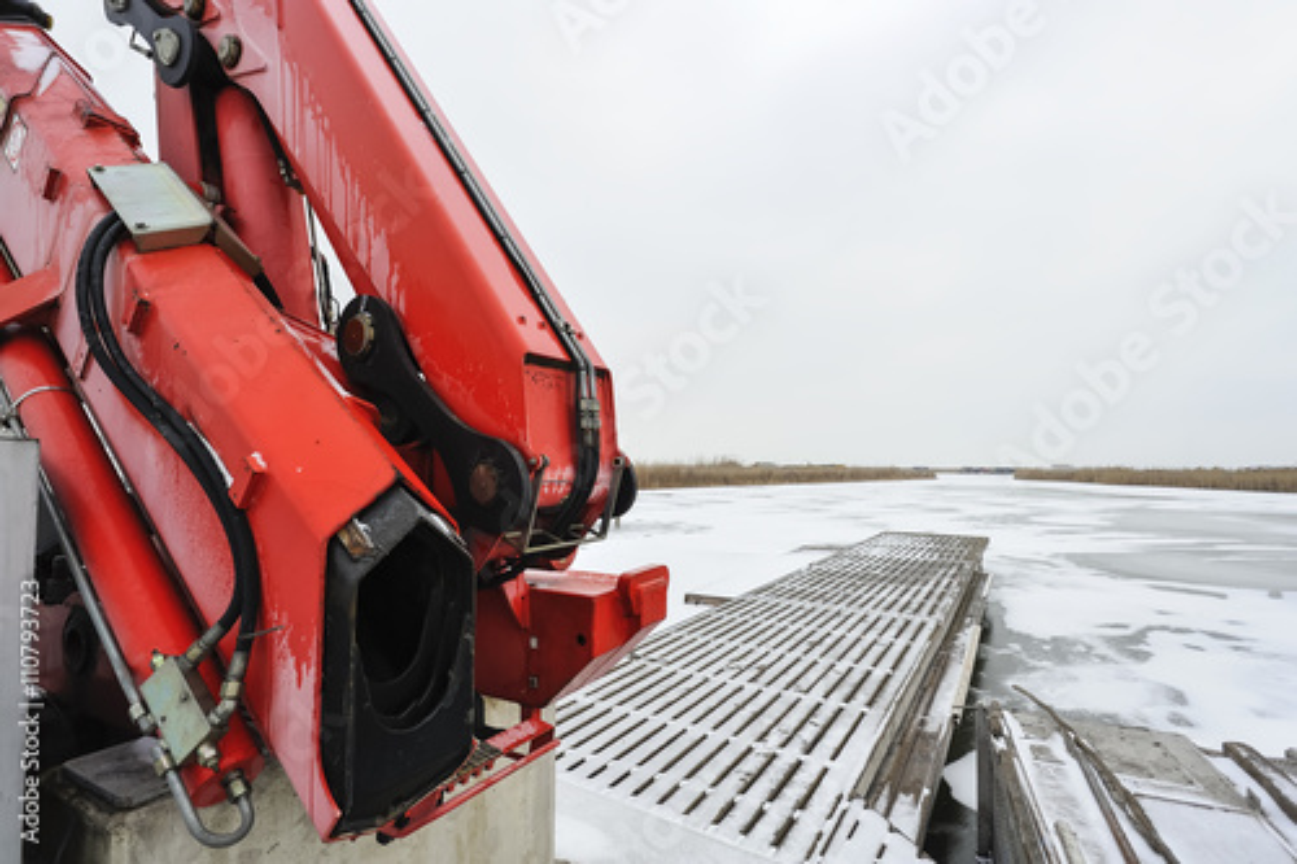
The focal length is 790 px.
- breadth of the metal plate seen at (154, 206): 16 cm
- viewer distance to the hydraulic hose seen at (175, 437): 139 cm
